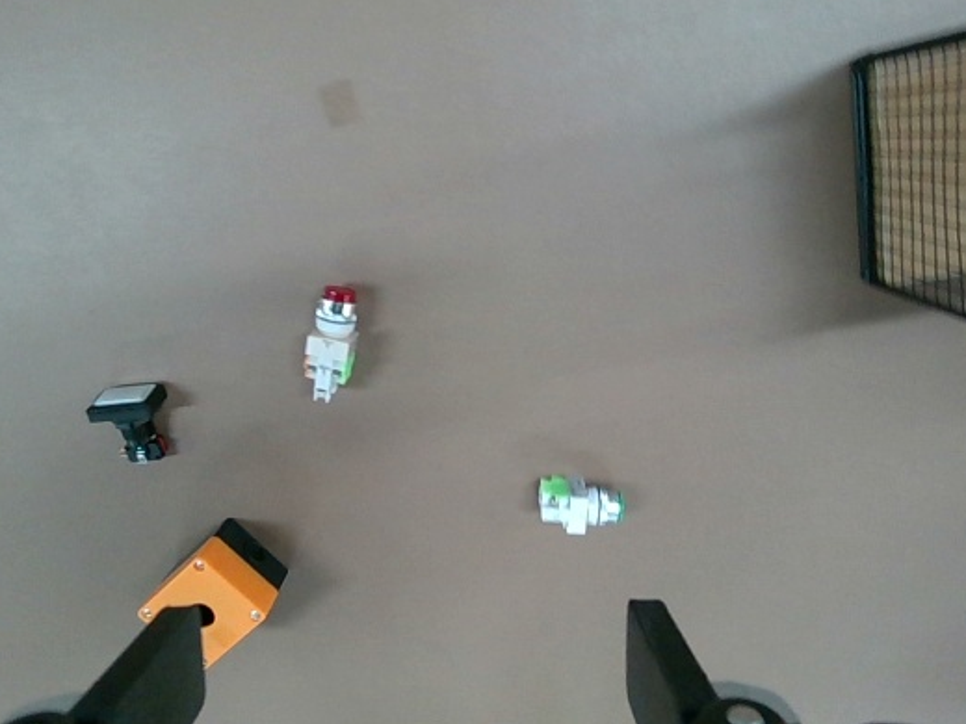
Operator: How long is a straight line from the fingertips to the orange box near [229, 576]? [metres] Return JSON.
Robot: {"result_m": 0.434}
